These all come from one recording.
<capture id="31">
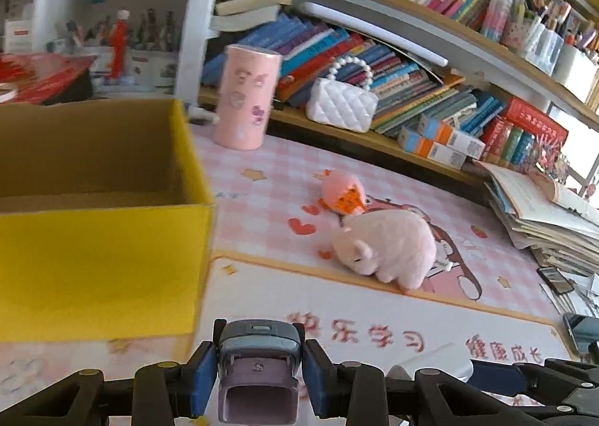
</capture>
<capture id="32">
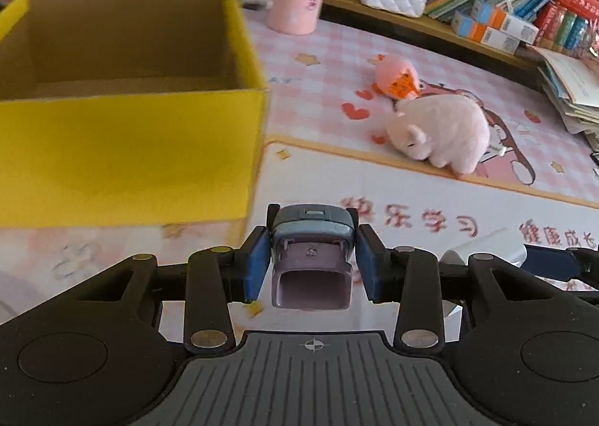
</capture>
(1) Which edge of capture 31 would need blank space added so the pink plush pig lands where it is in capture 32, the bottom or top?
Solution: Bottom.
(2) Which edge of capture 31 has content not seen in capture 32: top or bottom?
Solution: Top.
